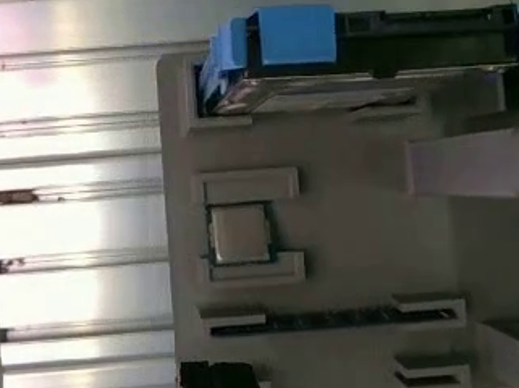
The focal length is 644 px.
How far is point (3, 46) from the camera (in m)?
0.380
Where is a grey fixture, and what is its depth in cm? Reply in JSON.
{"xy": [353, 235], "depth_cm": 37.1}
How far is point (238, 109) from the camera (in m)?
0.319
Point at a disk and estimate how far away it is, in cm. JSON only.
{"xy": [371, 51], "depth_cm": 22.6}
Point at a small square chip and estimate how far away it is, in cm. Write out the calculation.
Location: (236, 230)
Edges: (210, 235), (268, 235)
Span in the image = 268 - 210 = 58 px
Actual span ~ 3.3 cm
Distance from the camera = focal length * actual span / span in the image = 644 * 3.3 / 58 = 36.6 cm
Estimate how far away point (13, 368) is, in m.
0.373
